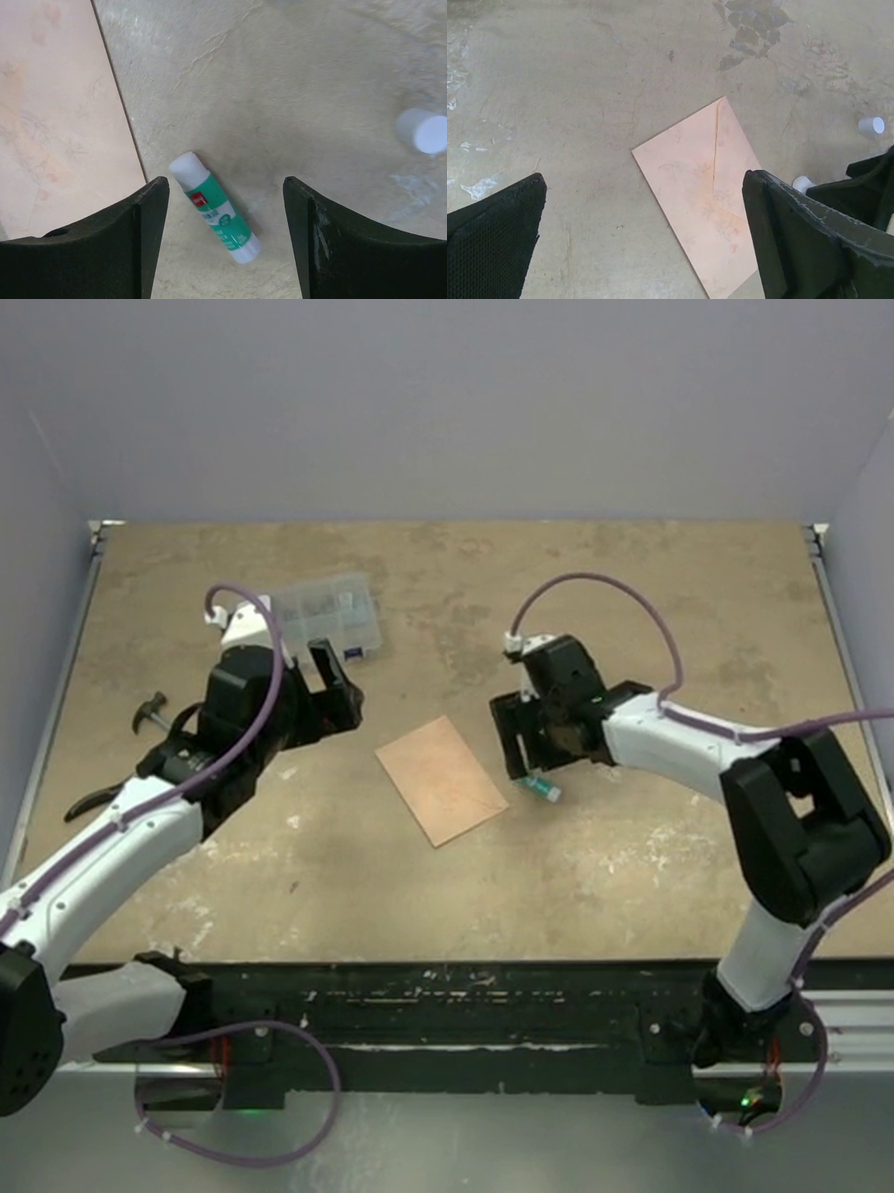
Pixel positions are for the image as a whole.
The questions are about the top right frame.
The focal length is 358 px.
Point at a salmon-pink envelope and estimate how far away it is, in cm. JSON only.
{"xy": [702, 198], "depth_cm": 32.9}
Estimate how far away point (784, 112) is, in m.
0.384
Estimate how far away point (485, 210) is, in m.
0.095
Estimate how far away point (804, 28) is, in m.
0.414
